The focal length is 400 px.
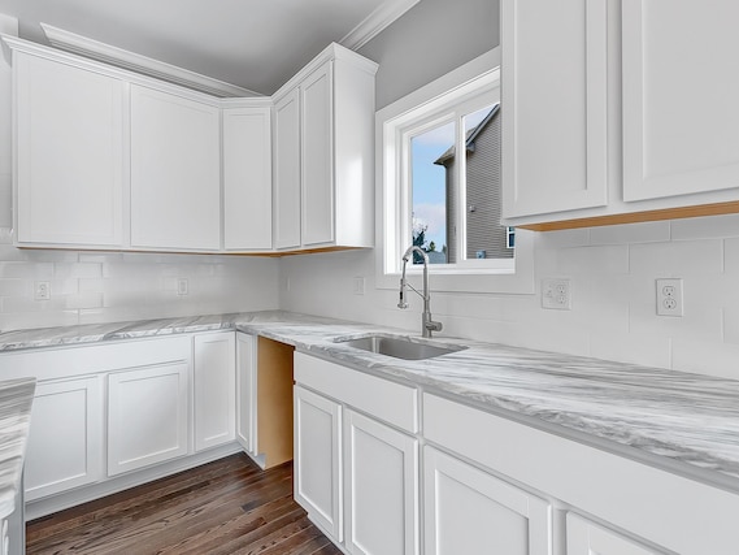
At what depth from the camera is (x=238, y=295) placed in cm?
323

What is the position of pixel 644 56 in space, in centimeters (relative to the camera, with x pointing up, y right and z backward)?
(55, 69, -97)

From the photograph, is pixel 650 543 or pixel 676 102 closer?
pixel 650 543

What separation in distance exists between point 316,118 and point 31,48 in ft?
4.91

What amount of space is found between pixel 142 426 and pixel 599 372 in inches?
89.6

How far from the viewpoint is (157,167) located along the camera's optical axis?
2538 millimetres

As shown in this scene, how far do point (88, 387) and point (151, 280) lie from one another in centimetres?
92

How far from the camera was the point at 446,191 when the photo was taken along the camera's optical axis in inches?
83.0

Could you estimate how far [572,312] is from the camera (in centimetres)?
143

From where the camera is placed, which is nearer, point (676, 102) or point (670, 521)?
point (670, 521)

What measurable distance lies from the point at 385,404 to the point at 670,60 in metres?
1.24

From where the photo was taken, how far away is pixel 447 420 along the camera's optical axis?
45.4 inches

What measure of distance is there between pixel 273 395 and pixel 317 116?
5.51 feet

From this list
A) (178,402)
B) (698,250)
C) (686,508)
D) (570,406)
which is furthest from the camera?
(178,402)

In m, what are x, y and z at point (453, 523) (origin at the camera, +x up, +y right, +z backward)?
(-0.71, 0.25, -1.14)

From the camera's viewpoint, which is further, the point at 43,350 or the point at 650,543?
the point at 43,350

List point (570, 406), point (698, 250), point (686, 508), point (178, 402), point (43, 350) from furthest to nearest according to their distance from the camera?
point (178, 402) > point (43, 350) > point (698, 250) > point (570, 406) > point (686, 508)

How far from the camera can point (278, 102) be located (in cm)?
271

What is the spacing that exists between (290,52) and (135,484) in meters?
2.80

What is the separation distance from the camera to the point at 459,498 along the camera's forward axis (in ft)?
3.69

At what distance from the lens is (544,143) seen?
3.89 ft

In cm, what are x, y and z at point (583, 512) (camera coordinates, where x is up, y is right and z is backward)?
(-51, 46, -85)

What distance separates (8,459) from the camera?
71 cm
